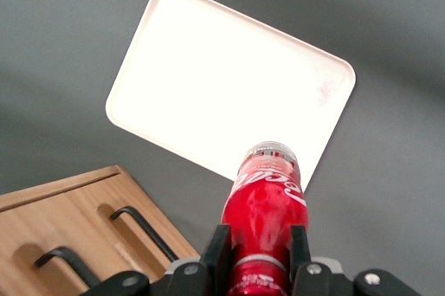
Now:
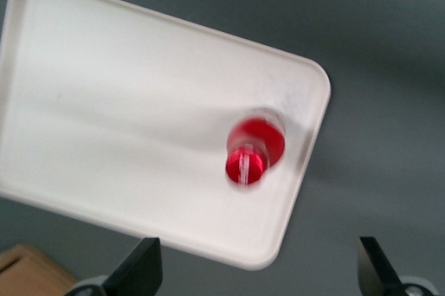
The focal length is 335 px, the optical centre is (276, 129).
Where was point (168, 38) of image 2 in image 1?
[249, 34]
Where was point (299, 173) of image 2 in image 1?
[325, 139]
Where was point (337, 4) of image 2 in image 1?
[366, 26]
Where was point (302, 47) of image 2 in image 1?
[339, 51]
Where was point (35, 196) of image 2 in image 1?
[136, 131]
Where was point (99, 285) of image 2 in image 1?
on the gripper
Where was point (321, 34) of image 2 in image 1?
[353, 44]
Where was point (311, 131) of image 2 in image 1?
[338, 110]
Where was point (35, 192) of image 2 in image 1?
[136, 128]
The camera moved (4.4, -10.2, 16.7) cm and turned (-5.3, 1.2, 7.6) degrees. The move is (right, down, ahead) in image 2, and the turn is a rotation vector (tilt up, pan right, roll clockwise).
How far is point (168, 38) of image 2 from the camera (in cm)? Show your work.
In image 1: (249, 34)
Lens distortion: small
Without the rotation = (249, 34) rotated by (5.3, -1.2, -7.6) degrees = (226, 4)
Shift in x = 226 - 168 = 58 px
Pixels from centre = 226 - 276 = -50 px
Depth = (focal length * move right - pixels from centre * move ahead) / shift = (335 * 4.4 - (-50) * 16.7) / 58 = (1474 - (-835)) / 58 = 2309 / 58 = 39.8 cm
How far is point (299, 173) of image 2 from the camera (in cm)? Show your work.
In image 1: (325, 139)
Lens distortion: small
Without the rotation = (325, 139) rotated by (5.3, -1.2, -7.6) degrees = (317, 102)
Shift in y = 102 - 173 = -71 px
Pixels from centre = 102 - 129 = -27 px
Depth = (focal length * move down - pixels from centre * move ahead) / shift = (335 * (-10.2) - (-27) * 16.7) / (-71) = (-3417 - (-450.9)) / (-71) = -2966.1 / (-71) = 41.8 cm
